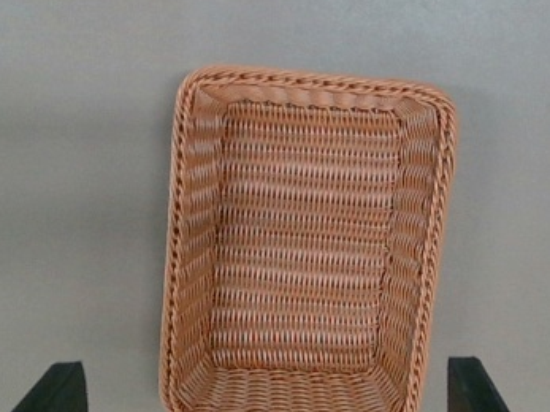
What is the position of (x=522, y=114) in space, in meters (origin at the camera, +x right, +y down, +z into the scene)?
(0.237, -0.087, 0.569)

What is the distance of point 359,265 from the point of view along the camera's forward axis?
0.61m

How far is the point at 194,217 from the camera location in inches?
22.46

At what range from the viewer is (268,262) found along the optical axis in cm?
61.5

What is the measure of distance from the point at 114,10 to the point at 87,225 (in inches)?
8.35

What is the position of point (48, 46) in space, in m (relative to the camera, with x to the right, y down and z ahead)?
(-0.214, -0.151, 0.577)

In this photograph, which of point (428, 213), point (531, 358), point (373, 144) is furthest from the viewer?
point (531, 358)

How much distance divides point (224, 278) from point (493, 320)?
0.28 meters

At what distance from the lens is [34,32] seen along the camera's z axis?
57.4cm

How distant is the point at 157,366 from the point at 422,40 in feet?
1.39

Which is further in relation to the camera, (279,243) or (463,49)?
(279,243)

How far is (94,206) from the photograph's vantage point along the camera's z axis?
2.022ft

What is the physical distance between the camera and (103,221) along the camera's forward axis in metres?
0.62

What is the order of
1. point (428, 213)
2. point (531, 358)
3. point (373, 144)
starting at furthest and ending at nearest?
point (531, 358) → point (373, 144) → point (428, 213)

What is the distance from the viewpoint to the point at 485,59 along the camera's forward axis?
1.828 ft

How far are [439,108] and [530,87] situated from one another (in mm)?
117

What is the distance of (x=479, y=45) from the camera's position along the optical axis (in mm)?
554

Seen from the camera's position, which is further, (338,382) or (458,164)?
(338,382)

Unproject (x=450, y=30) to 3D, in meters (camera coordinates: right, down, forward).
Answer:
(0.164, -0.164, 0.552)

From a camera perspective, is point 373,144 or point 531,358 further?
point 531,358

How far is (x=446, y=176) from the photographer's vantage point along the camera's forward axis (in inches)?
20.47

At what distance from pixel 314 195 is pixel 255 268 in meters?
0.09

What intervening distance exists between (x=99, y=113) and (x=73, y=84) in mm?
36
